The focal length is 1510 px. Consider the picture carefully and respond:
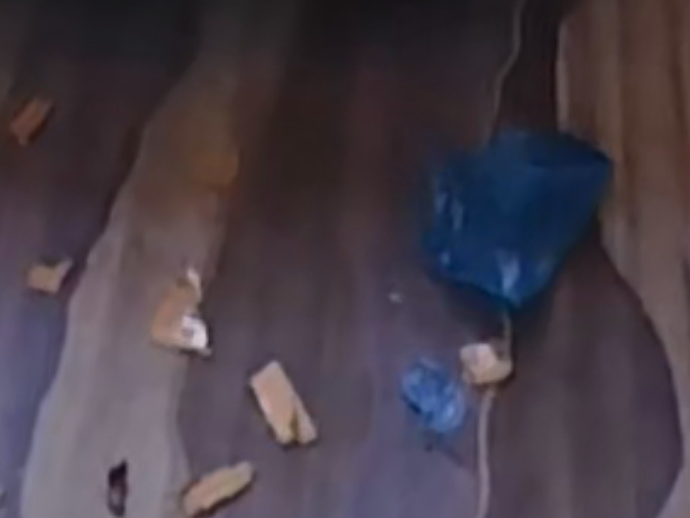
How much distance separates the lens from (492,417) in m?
1.45

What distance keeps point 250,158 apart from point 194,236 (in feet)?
0.36

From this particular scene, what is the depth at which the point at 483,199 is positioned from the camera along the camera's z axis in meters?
1.55

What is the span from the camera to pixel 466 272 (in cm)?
152.2

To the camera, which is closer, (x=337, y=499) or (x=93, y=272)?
(x=337, y=499)

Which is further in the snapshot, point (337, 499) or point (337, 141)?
point (337, 141)

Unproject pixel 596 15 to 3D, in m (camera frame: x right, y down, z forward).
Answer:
(0.292, -0.283, 1.723)

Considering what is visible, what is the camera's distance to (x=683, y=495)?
1380 mm

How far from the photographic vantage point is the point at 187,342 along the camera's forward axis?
1514mm

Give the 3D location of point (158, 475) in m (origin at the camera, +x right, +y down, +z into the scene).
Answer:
(-0.172, 0.201, 1.438)

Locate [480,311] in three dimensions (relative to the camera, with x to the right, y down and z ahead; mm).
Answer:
(136, 52, 1507)

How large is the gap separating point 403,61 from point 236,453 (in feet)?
1.64

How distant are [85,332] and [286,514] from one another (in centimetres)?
28.5

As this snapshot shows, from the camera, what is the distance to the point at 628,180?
159.5 centimetres

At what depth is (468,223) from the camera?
154.5 centimetres

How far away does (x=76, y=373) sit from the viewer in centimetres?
150.4

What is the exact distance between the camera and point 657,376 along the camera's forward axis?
145.6cm

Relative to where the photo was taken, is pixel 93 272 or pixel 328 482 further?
pixel 93 272

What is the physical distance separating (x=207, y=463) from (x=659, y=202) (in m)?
0.54

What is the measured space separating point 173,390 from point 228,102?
368 mm

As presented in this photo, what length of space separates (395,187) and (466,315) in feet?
0.54
